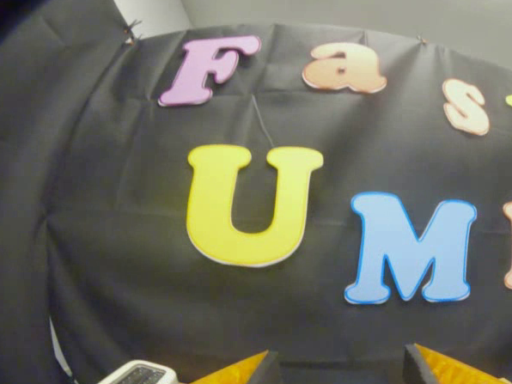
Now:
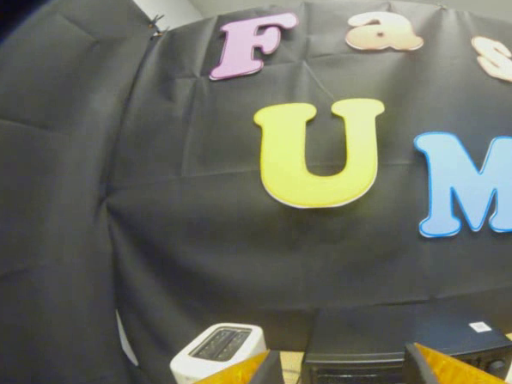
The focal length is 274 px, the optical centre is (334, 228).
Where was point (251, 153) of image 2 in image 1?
[181, 196]
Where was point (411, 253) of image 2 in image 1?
[333, 317]
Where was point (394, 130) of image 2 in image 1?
[332, 185]
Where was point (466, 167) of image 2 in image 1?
[404, 234]
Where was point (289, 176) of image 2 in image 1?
[213, 228]
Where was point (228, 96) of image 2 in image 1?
[171, 127]
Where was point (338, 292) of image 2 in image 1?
[253, 347]
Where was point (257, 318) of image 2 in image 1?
[173, 360]
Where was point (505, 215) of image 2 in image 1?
[441, 285]
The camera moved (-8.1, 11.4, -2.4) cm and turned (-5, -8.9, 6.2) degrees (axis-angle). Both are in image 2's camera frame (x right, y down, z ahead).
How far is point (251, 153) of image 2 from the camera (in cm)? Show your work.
In image 1: (181, 196)
Lens distortion: too large to triangulate
Estimated depth: about 68.6 cm
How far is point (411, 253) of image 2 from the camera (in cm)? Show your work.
In image 1: (333, 317)
Lens distortion: too large to triangulate
Estimated depth: about 68.3 cm
